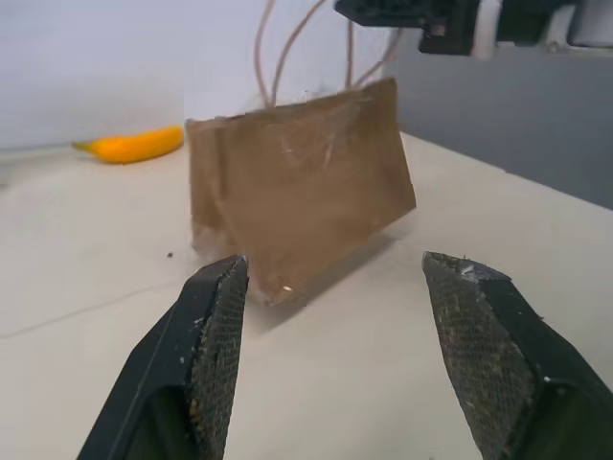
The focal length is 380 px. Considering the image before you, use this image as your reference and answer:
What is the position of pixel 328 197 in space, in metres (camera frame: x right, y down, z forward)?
(0.015, -0.027, 0.300)

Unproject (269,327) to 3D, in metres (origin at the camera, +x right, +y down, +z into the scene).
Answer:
(-0.030, 0.071, 0.286)

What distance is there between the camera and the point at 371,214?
1.073 ft

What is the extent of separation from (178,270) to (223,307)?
0.282 meters

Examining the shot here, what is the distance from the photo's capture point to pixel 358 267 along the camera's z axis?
0.358 meters

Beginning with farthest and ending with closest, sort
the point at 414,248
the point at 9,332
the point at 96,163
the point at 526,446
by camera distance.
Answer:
the point at 96,163 > the point at 414,248 > the point at 9,332 > the point at 526,446

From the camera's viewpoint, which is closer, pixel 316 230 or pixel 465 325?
pixel 465 325

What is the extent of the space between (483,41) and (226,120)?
6.35 inches

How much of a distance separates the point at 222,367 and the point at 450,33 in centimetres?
22.3

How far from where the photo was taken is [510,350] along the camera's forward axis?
0.207 feet

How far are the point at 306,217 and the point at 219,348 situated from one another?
219 mm

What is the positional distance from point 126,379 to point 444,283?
2.67 inches

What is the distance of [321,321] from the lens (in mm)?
294

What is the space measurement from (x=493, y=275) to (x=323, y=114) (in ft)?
0.784

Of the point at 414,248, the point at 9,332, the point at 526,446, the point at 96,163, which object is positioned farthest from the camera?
the point at 96,163

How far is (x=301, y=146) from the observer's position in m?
0.284

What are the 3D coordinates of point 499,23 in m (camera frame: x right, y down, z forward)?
(0.104, -0.115, 0.206)

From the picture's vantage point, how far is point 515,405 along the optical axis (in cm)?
6.2

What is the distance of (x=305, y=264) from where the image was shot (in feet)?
0.928

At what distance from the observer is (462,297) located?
0.079 metres

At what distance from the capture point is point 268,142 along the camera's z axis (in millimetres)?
271

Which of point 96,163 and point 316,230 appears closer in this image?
point 316,230

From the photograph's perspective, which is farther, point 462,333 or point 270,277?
point 270,277
